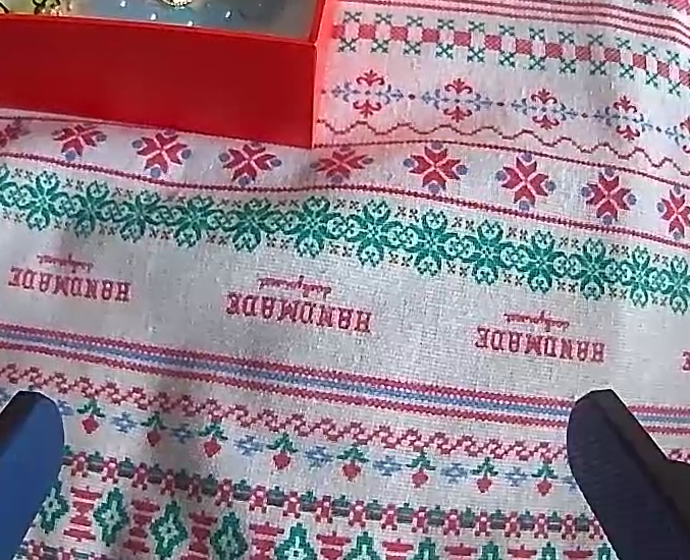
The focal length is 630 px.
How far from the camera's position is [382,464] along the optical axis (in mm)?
168

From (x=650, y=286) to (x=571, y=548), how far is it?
85 millimetres

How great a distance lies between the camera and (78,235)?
18.1 centimetres

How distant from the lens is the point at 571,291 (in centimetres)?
18.3

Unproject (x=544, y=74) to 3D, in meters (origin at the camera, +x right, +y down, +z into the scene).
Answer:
(0.071, -0.071, 0.204)

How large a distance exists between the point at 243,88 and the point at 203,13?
0.084 ft

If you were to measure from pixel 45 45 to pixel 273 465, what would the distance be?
0.439 ft

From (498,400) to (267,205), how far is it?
8.8 cm

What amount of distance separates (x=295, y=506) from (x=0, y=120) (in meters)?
0.162

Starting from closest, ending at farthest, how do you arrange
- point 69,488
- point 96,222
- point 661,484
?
point 661,484 → point 69,488 → point 96,222

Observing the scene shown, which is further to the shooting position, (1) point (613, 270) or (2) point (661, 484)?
(1) point (613, 270)

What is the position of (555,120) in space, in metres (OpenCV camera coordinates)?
(0.072, -0.053, 0.198)

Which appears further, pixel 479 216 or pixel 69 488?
pixel 479 216

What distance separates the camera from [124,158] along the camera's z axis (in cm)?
18.7

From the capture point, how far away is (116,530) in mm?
161

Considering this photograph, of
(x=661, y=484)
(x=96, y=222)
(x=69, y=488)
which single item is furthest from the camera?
(x=96, y=222)

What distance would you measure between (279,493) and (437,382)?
0.053m

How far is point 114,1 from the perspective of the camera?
0.162 meters

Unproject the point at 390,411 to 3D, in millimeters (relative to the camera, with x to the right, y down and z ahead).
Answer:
(13, 37, 171)

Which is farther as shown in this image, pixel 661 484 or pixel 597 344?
pixel 597 344

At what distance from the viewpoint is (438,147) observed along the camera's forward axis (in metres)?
0.190

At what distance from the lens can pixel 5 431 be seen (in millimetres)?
87

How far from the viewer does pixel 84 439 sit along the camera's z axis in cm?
16.5
